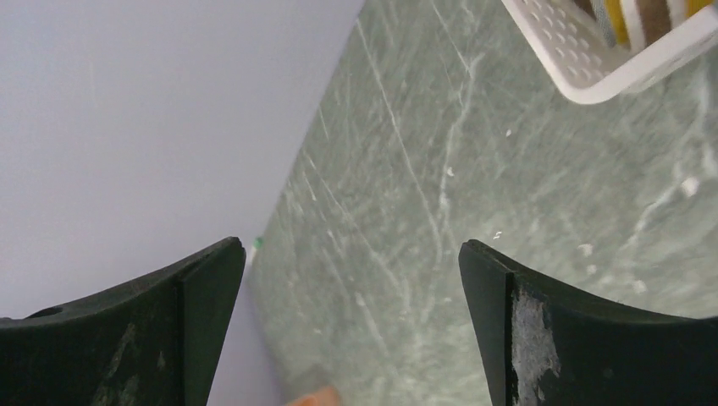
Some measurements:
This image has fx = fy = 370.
the white slotted basket at pixel (594, 71) horizontal offset from tool tip = 137 millimeters right
the white slotted basket at pixel (594, 71) camera depth = 209 millimeters
